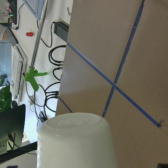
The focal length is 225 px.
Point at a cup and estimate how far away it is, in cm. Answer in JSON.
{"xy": [76, 161], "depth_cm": 15.2}
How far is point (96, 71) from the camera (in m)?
0.652
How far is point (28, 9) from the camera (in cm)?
108.3
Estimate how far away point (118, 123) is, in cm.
62.9
